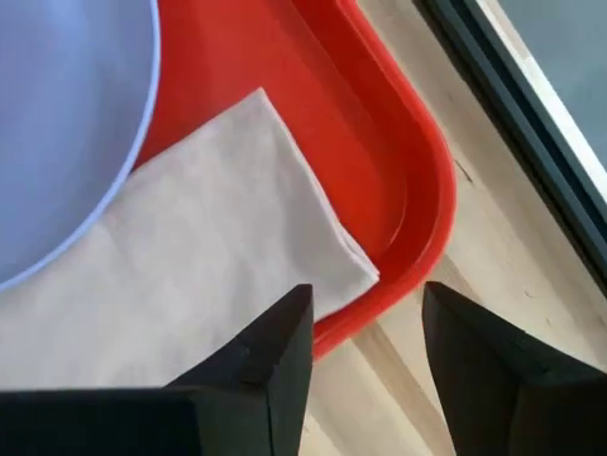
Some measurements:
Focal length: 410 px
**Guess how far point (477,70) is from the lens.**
0.230 meters

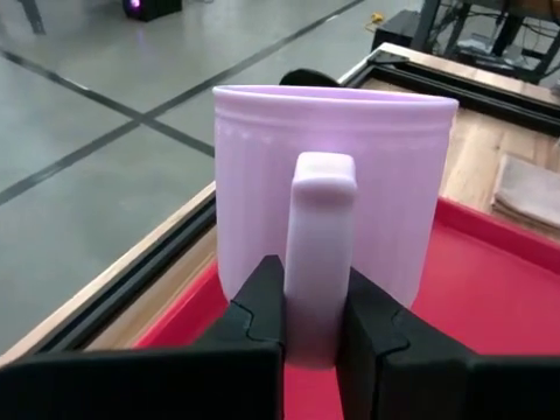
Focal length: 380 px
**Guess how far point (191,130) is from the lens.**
2.181 meters

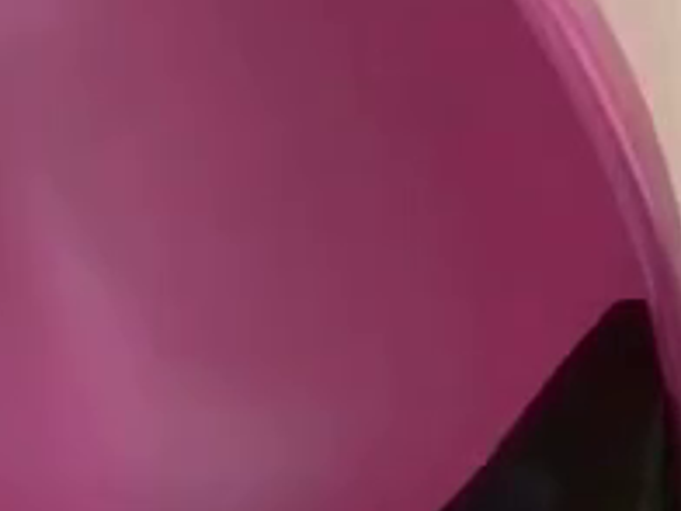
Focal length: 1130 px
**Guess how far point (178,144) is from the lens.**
0.140 meters

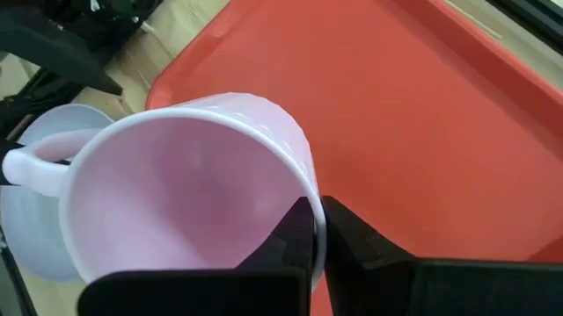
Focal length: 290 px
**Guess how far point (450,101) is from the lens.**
0.300 meters

